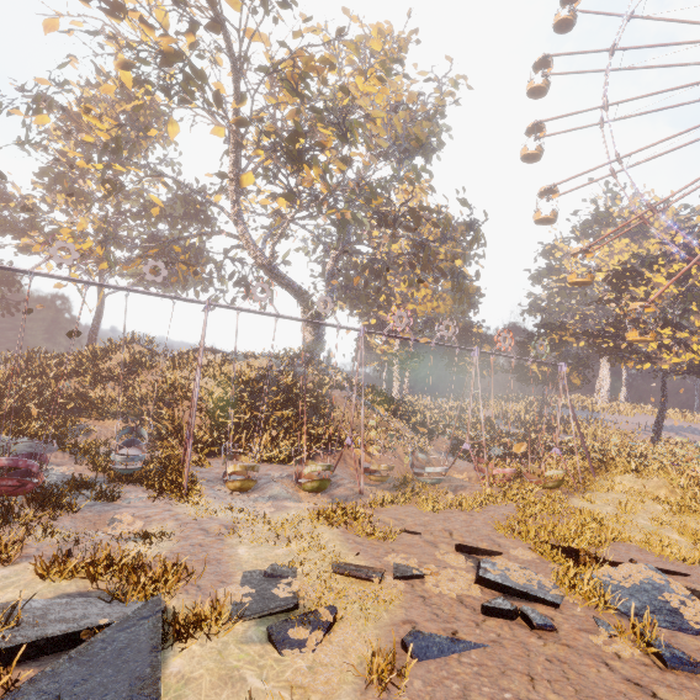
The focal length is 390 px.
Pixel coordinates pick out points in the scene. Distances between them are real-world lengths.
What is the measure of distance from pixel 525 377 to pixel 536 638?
135 ft

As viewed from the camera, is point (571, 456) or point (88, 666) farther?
point (571, 456)

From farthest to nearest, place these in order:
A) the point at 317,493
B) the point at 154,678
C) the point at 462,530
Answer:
the point at 317,493 > the point at 462,530 > the point at 154,678

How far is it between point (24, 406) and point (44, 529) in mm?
15128

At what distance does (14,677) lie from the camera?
4.66m

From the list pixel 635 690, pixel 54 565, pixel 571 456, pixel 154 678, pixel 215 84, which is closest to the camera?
pixel 154 678

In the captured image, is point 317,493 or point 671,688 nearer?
point 671,688

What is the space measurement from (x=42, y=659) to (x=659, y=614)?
421 inches

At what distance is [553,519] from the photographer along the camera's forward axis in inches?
523

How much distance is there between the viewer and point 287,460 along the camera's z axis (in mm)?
17721

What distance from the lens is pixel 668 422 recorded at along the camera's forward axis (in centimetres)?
5503

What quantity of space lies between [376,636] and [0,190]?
4644cm

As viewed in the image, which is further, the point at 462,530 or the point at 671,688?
the point at 462,530

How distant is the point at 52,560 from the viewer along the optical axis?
735 centimetres

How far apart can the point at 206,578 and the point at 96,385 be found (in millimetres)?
20336

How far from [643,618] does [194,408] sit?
1186 centimetres

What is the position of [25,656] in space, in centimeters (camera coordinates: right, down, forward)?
(-397, 374, 472)

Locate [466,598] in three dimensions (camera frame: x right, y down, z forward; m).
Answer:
(2.30, 4.93, 7.83)

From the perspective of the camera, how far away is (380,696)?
16.7 feet

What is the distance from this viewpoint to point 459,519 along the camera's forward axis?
12.7 metres

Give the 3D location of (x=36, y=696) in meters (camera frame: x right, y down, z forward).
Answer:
(-3.41, 3.77, 4.19)

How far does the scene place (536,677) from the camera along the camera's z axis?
5839 mm

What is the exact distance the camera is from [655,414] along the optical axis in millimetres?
60543
